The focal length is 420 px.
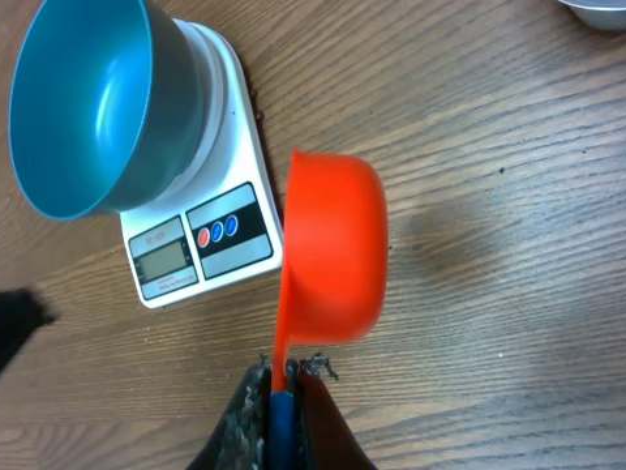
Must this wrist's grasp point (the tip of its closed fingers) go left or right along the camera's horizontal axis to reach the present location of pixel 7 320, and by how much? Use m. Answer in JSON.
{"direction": "left", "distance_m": 0.131}

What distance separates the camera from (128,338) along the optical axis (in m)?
0.385

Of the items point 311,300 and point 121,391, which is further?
point 121,391

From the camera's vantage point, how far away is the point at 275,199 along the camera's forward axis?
30.8 centimetres

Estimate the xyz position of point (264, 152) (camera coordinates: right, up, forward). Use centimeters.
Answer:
(-3.7, 6.2, 31.6)

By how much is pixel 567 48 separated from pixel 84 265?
1.439ft

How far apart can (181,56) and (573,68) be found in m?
0.218

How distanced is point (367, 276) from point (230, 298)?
0.770ft

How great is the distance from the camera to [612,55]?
21.2cm

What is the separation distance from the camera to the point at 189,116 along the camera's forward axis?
268mm

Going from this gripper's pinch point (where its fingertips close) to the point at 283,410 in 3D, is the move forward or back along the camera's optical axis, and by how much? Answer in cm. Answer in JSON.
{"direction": "back", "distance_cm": 2.2}

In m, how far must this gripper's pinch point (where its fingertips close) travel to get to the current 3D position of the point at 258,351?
0.225

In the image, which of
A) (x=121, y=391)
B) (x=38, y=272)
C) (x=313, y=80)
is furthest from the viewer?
(x=38, y=272)

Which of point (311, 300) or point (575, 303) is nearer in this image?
point (311, 300)

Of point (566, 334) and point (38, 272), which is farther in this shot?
point (38, 272)

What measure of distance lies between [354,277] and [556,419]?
0.178 m

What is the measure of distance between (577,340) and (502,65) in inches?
5.88

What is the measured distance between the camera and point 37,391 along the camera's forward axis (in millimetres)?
459

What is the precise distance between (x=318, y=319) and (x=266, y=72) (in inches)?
10.17

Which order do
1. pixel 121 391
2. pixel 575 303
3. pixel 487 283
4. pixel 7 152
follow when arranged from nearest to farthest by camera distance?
pixel 575 303 < pixel 487 283 < pixel 121 391 < pixel 7 152

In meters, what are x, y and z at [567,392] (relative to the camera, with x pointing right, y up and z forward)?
(0.127, -0.078, 0.215)

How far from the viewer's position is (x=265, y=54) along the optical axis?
32.0cm

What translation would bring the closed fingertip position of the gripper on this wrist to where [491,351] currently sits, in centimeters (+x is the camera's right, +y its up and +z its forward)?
(10.1, -2.9, 13.9)

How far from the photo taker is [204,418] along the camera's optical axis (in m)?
0.334

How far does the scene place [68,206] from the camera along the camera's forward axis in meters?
0.296

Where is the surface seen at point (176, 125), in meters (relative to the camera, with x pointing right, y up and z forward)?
(-0.084, 0.067, 0.258)

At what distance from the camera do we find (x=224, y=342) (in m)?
0.327
